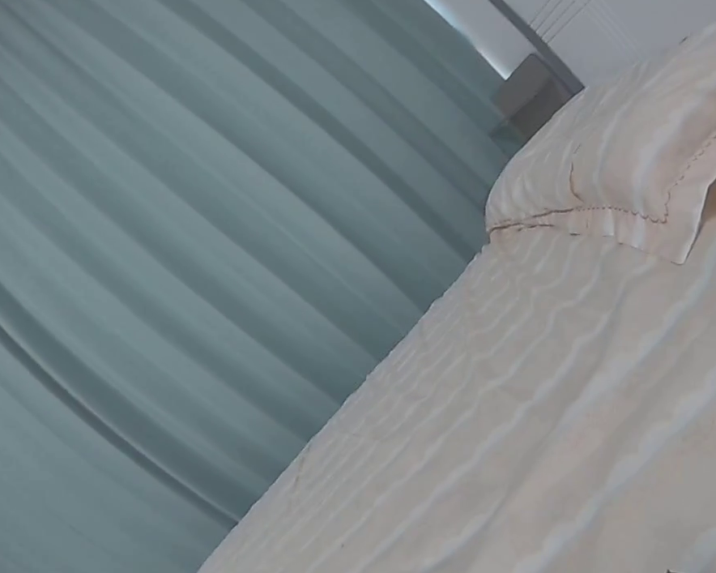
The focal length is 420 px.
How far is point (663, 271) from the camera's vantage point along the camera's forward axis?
306 millimetres

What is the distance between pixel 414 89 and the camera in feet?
4.303

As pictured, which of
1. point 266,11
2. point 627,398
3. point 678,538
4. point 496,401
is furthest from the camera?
point 266,11

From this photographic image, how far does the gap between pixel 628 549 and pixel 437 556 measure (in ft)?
0.572

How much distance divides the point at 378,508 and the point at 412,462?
69mm

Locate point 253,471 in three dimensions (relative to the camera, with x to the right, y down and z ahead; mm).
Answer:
(-388, 628, 1394)

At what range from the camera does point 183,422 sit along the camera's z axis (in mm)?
1384

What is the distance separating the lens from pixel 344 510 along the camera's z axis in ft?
1.751

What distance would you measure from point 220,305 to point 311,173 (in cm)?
49.1

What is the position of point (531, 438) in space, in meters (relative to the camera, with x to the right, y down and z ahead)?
(0.139, 0.120, 0.302)

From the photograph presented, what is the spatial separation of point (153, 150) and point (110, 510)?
4.297 ft

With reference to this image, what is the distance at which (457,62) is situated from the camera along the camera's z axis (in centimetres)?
128.6

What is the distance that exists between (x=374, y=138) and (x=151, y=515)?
1.557 meters

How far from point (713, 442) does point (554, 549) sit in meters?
0.114

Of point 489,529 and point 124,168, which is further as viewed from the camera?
point 124,168

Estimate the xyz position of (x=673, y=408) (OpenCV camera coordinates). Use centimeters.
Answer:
(19.0, 6.8, 20.0)

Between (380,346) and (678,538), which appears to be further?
(380,346)

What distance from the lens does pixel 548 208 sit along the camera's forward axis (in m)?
0.629

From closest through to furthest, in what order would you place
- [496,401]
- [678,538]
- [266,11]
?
[678,538]
[496,401]
[266,11]

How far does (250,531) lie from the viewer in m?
0.925

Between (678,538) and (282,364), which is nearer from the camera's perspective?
(678,538)

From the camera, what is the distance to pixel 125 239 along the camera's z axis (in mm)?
1338

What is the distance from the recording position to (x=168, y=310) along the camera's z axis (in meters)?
1.354
